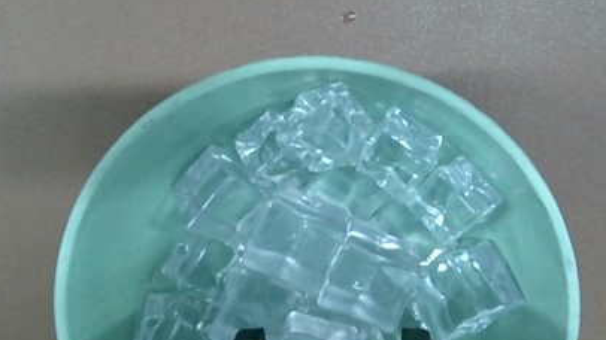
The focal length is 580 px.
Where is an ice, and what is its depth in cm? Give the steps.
Position in the image: (402, 148)
Opposite edges: (379, 183), (422, 124)
Span in pixels = sqrt((422 - 379)**2 + (183 - 124)**2) = 73 px
True span ~ 2.1 cm
Distance = focal length * true span / span in pixels = 580 * 2.1 / 73 = 16.7 cm
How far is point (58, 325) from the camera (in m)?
0.147
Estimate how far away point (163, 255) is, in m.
0.173
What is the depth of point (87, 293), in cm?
15.3
